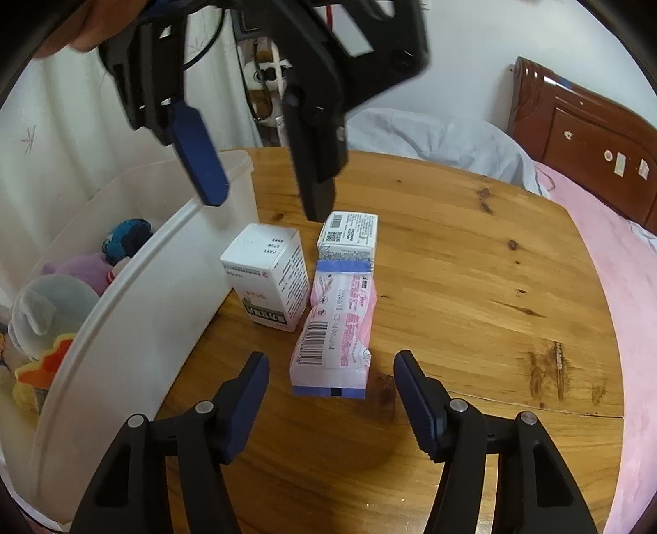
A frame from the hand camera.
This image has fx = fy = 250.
Prompt: If I'm looking through this camera, how far away is pixel (401, 288), in centimetres? No need to be exact. Use a full sentence.
Response: From the lens, pixel (401, 288) is about 18 centimeters away.

Prompt: Check whether the distance from the camera to pixel (501, 388) exceeds 30 centimeters. Return a boolean.
Response: False

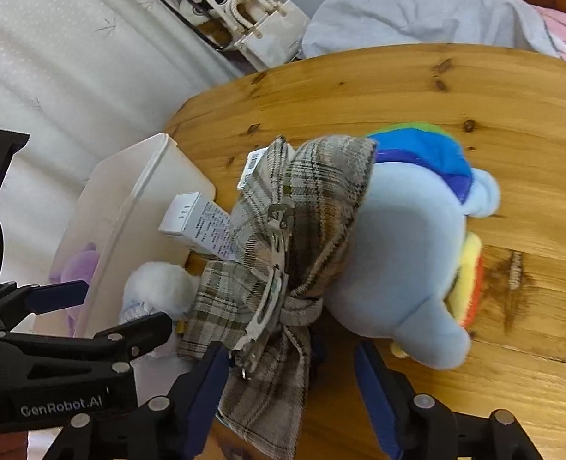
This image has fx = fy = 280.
Prompt: If I'm looking through this camera, how far away is pixel (201, 423), in centimetres? No need to be exact. Use a full sentence.
Response: From the lens, pixel (201, 423) is about 7 centimeters away.

Prompt: Check whether the distance from the camera to pixel (472, 93) exceeds 30 centimeters. Return a boolean.
Response: False

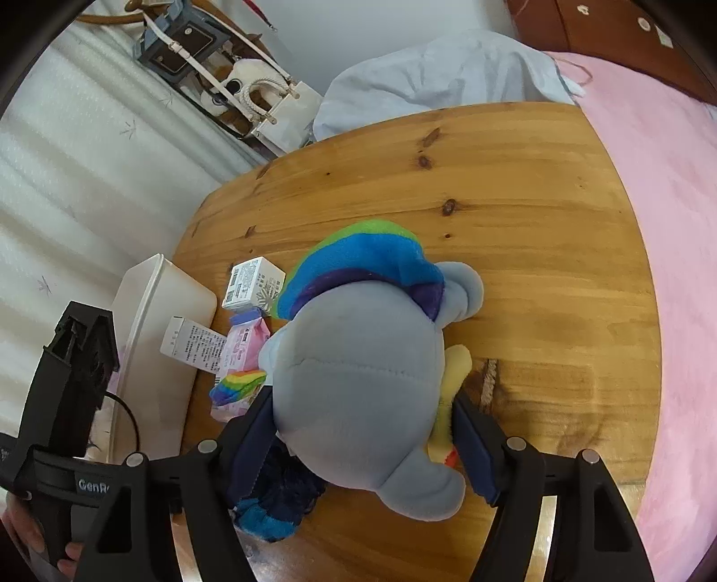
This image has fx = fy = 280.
Prompt: If I'm looking through this camera, how far away is pixel (504, 377), in centimetres? No need to be exact. Use a full sentence.
Response: From the lens, pixel (504, 377) is about 13 centimeters away.

Prompt: Check whether the distance from the camera to pixel (401, 103) exceeds 20 centimeters. Return a boolean.
Response: True

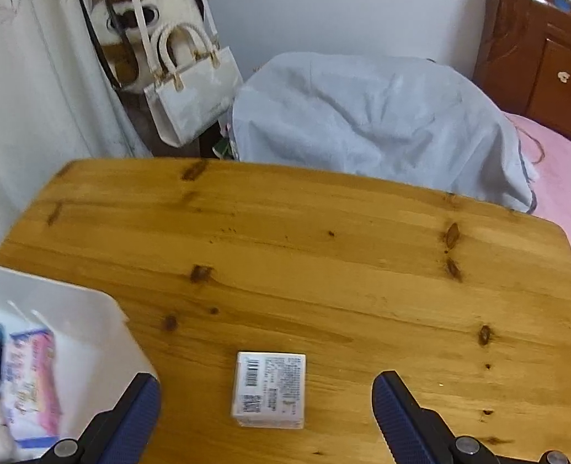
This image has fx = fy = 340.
Prompt: If I'm looking through this camera, how far away is pixel (351, 355), in centimetres? No need to be exact. Use a full sentence.
Response: From the lens, pixel (351, 355) is about 22 centimeters away.

Prompt: Check whether the distance from the camera to pixel (500, 230) exceeds 60 centimeters. Return a boolean.
Response: False

